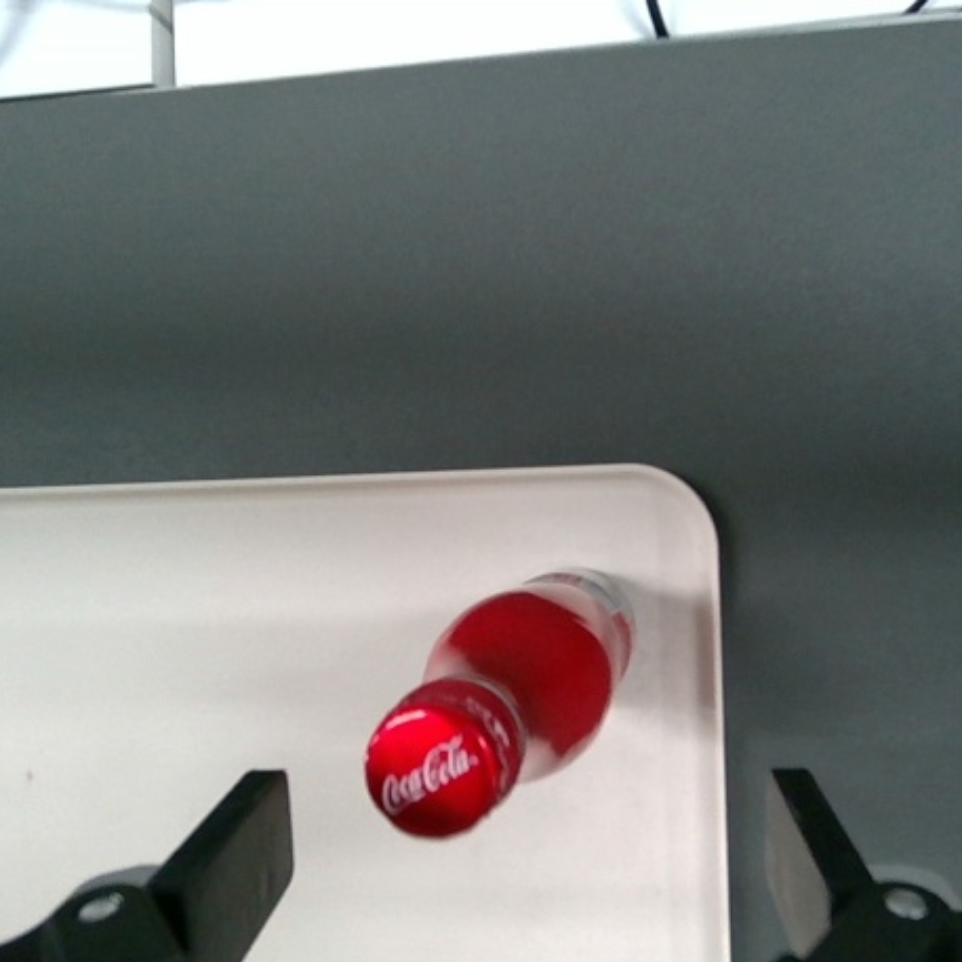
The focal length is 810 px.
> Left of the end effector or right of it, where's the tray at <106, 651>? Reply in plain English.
Measured against the claw, the tray at <106, 651> lies left.
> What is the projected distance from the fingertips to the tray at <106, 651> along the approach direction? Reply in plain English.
In the gripper's forward direction, the gap from the tips to the tray at <106, 651> measures 199 mm.
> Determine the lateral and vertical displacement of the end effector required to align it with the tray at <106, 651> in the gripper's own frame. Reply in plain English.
To center the tray at <106, 651> on the tool axis, the gripper moves 198 mm left and 37 mm down.
